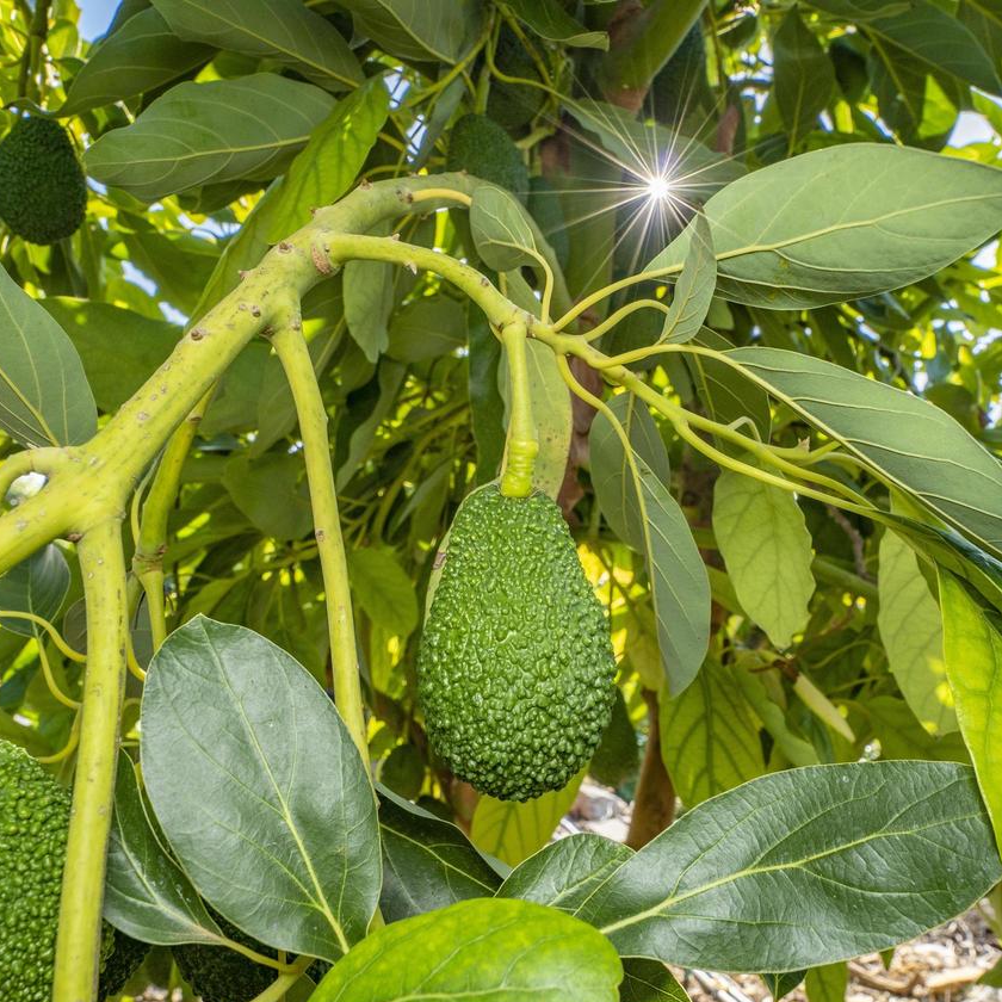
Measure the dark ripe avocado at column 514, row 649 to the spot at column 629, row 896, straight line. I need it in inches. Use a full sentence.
The distance of the dark ripe avocado at column 514, row 649 from the spot at column 629, row 896 is about 3.6 in.
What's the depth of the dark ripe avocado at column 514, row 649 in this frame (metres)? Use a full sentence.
In camera coordinates, the dark ripe avocado at column 514, row 649 has a depth of 0.415 m.
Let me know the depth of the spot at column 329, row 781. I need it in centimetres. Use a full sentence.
The spot at column 329, row 781 appears at a camera distance of 35.7 cm.
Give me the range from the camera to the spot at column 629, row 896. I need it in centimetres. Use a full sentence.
In camera coordinates, the spot at column 629, row 896 has a depth of 37.8 cm.
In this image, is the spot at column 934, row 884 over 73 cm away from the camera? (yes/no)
no
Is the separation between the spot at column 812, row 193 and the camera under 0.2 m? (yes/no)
no
